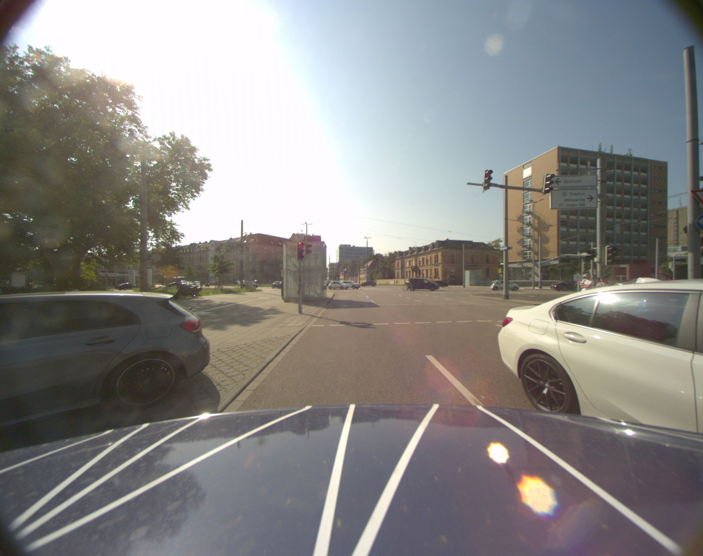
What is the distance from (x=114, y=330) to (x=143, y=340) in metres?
0.30

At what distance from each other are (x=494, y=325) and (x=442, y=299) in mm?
16507

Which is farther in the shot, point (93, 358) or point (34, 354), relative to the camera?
point (93, 358)

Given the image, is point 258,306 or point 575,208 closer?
point 575,208

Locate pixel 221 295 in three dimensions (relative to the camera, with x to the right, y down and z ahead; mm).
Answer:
(-12533, 1416, 23577)

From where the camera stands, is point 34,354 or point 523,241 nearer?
point 34,354

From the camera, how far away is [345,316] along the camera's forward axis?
11.1 m

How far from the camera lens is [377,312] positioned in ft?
39.4

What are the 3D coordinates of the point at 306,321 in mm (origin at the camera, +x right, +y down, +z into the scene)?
(-1861, 1622, 9798)

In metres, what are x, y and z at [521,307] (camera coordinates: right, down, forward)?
(2.10, 0.33, 3.08)

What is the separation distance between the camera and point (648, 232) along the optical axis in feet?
249

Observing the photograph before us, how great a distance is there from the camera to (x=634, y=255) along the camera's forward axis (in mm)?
74958

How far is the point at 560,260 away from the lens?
68.0 meters

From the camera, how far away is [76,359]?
102 inches

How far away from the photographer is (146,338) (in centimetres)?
305

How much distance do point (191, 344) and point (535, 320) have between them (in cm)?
474

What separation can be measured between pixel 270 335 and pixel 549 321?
664 centimetres

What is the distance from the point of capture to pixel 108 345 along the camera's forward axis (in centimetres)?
278

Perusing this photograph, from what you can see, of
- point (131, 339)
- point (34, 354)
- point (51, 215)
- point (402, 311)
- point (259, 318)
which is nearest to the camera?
point (34, 354)

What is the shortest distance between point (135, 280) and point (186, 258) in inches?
2348

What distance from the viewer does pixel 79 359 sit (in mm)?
2608

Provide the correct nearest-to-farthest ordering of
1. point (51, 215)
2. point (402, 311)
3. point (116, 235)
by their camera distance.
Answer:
point (402, 311) → point (51, 215) → point (116, 235)

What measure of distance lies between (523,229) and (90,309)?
93315 mm
